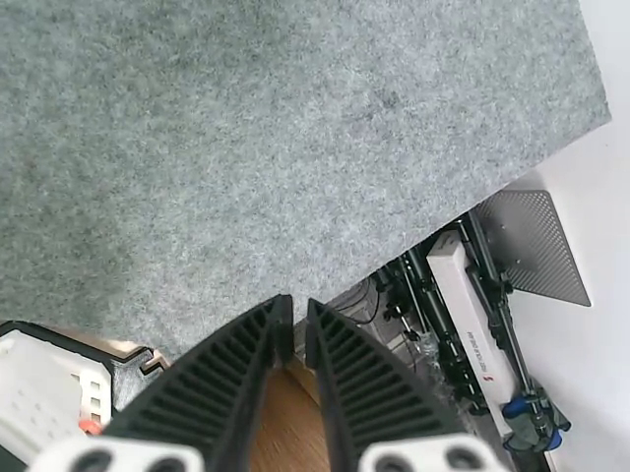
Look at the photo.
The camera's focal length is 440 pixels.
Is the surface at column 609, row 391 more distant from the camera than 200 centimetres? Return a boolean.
False
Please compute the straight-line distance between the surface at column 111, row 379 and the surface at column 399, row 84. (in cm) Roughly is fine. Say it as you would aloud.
Twenty-six centimetres.
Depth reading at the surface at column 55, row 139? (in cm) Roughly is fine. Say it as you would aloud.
Twenty-three centimetres.
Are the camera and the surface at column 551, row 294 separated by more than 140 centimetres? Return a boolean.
False
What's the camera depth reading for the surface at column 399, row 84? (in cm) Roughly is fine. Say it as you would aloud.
Thirty-one centimetres.
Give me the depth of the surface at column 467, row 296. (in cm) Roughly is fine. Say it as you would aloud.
One hundred eight centimetres.
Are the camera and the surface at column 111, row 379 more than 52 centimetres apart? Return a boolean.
False
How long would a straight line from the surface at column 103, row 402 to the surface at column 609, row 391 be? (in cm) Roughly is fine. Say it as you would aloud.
One hundred fifteen centimetres.
